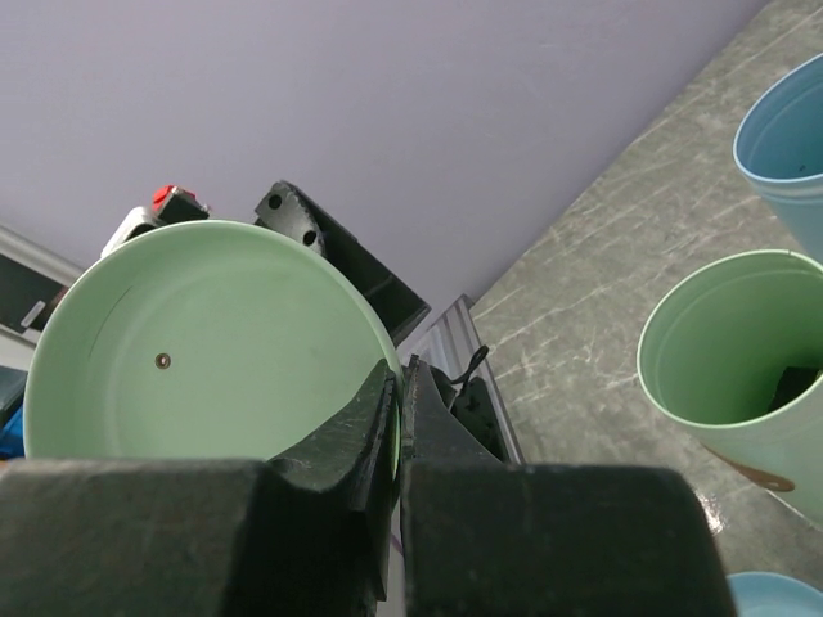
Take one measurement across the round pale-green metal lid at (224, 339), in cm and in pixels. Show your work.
Physical size ≈ 9.7 cm
Opposite edges: (42, 338), (390, 340)
Size in pixels = sqrt((390 - 42)^2 + (340 - 338)^2) = 348 px
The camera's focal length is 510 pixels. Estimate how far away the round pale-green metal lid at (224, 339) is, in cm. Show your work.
Distance from the camera = focal length * physical size / size in pixels = 510 * 9.7 / 348 = 14.2 cm
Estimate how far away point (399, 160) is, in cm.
71.2
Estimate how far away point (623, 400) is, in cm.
48.4
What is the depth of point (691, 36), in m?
0.665
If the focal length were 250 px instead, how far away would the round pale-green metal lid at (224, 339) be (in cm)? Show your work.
Distance from the camera = focal length * physical size / size in pixels = 250 * 9.7 / 348 = 7.0 cm
